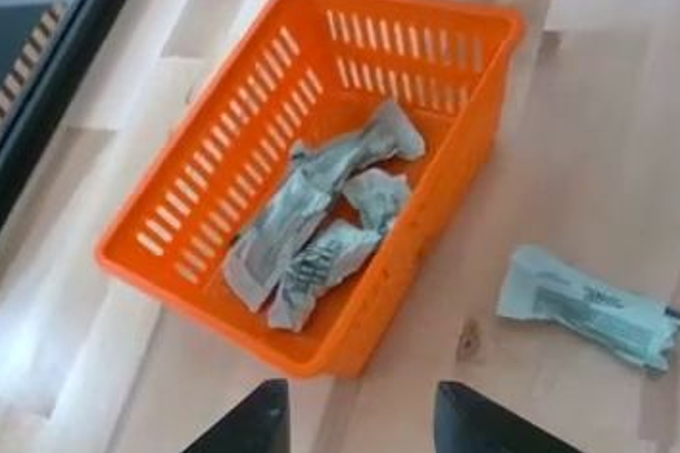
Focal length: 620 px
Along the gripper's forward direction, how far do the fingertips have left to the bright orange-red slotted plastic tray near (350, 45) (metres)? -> 0.202m ahead.
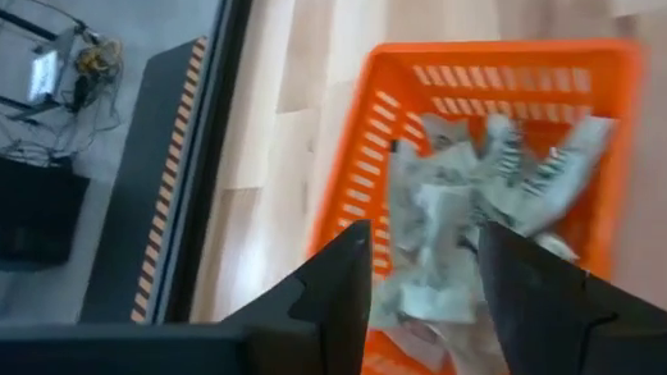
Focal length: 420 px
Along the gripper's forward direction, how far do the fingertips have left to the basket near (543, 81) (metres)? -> 0.070m ahead.
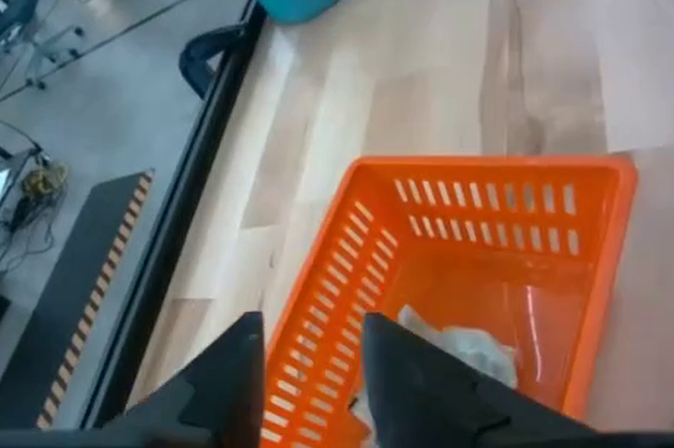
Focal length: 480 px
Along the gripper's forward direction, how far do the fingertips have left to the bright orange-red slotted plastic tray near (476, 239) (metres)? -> 0.113m ahead.
